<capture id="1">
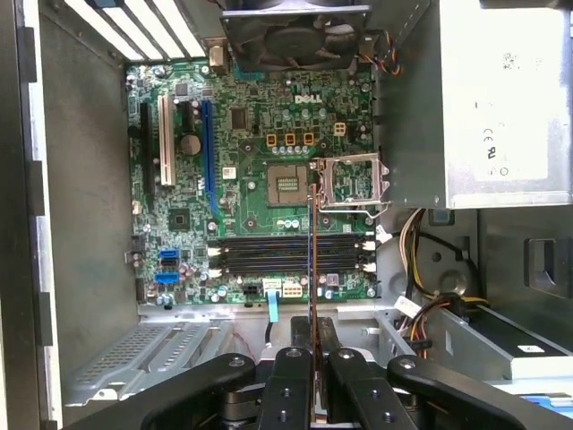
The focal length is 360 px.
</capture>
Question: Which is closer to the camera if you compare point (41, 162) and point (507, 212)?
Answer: point (41, 162)

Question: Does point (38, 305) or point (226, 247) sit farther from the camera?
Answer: point (226, 247)

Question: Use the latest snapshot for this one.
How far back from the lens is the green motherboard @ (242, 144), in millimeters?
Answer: 352 millimeters

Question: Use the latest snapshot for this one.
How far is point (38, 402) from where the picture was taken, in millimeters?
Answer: 205 millimeters

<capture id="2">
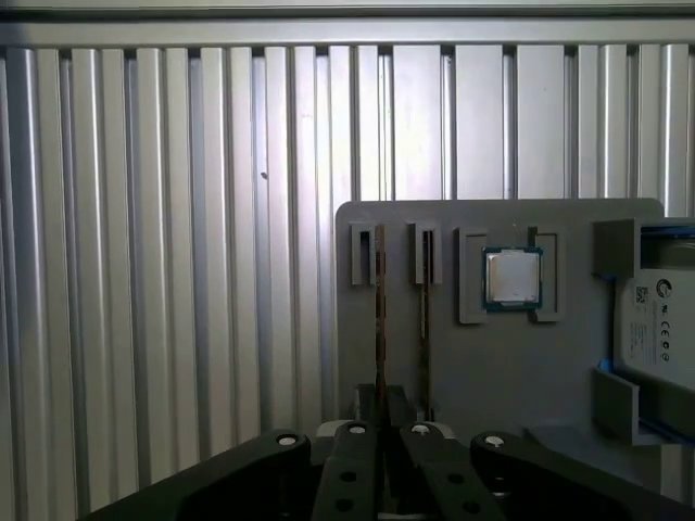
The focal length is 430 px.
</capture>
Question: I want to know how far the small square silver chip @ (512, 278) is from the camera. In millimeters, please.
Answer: 252 millimeters

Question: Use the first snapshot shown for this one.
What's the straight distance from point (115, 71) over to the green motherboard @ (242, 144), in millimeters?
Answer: 140 millimeters

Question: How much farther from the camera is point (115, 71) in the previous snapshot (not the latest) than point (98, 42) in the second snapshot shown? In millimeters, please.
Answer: 79 millimeters

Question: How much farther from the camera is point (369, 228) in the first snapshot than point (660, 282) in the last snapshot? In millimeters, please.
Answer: 131 millimeters

